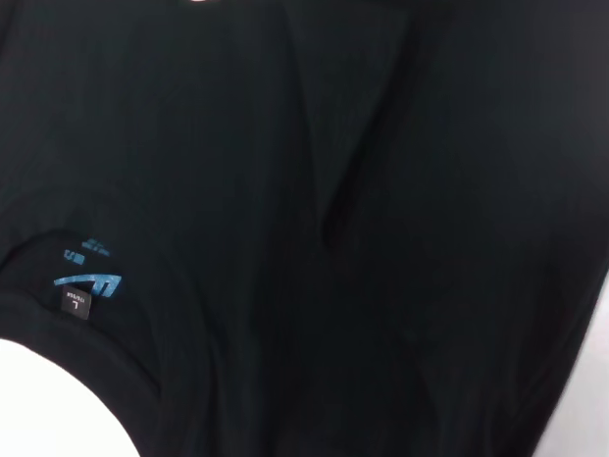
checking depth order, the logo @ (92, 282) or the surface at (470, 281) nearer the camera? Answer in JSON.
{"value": "surface at (470, 281)"}
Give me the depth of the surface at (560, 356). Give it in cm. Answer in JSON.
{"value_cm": 19.3}
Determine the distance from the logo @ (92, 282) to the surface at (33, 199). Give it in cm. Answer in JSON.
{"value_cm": 6.5}
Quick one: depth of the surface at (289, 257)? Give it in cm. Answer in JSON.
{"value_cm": 24.2}
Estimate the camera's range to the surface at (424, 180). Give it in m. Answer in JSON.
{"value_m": 0.218}
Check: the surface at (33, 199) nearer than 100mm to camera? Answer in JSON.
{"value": false}
